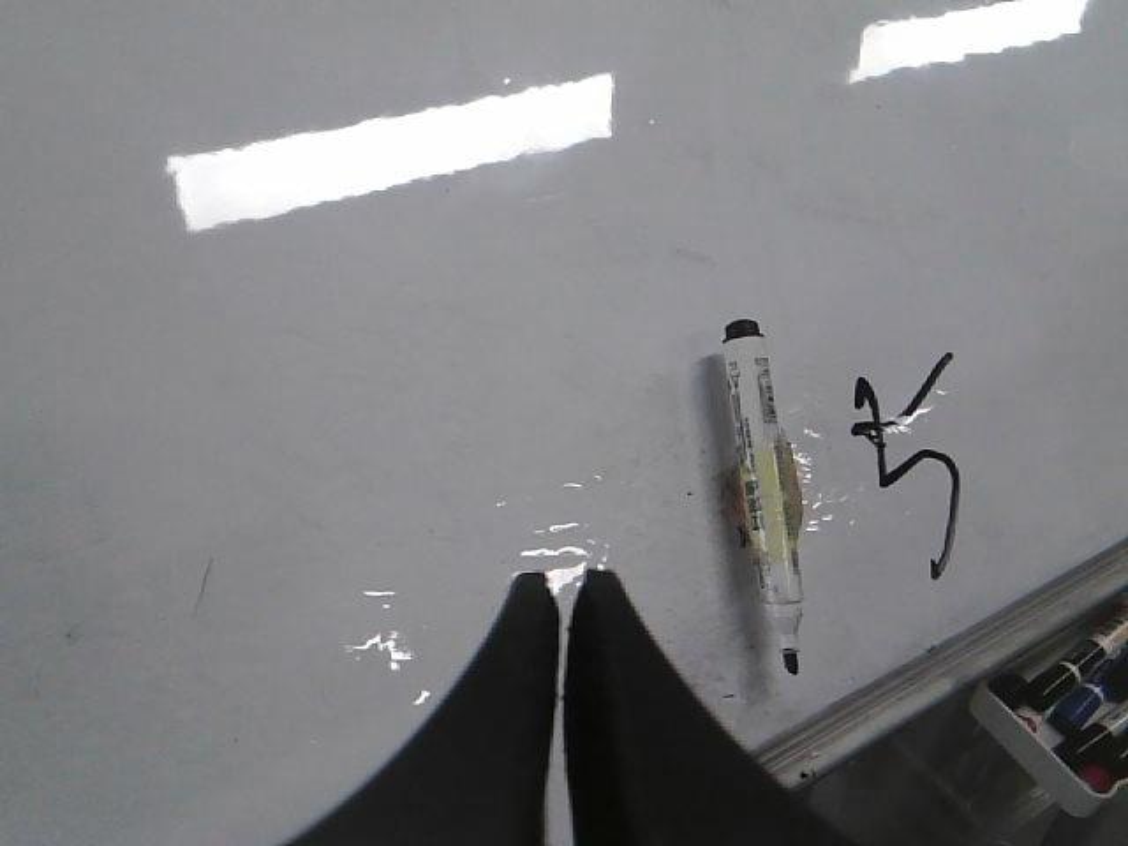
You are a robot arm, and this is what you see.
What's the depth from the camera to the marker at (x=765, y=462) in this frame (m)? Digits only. 0.325
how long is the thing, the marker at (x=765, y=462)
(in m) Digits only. 0.127
